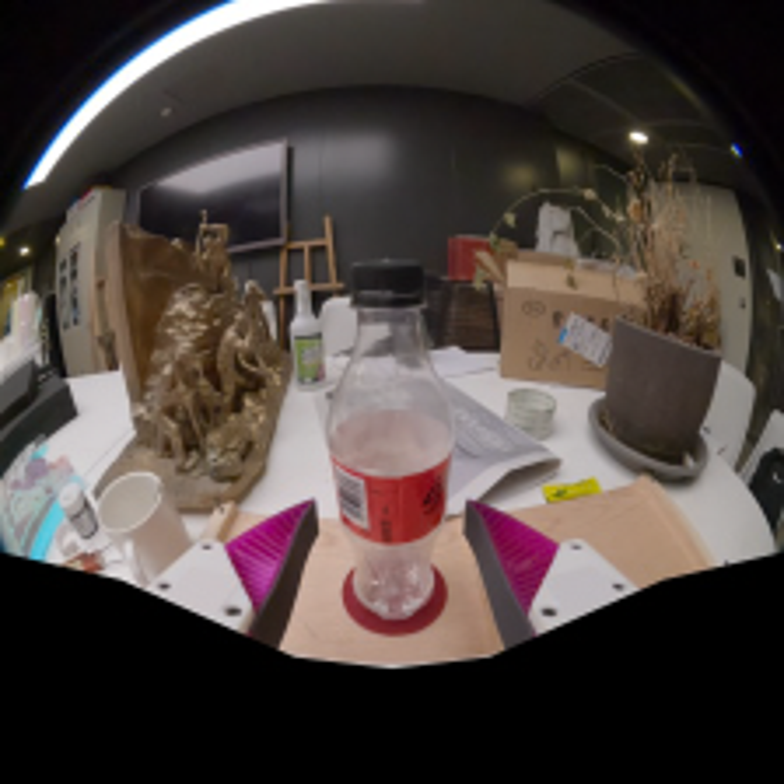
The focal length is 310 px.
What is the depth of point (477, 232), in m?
2.056
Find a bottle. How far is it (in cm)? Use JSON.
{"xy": [390, 435], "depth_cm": 12.2}
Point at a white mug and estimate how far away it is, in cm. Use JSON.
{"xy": [159, 533], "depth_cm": 17.8}
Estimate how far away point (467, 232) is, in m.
2.051
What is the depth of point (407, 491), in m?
0.129
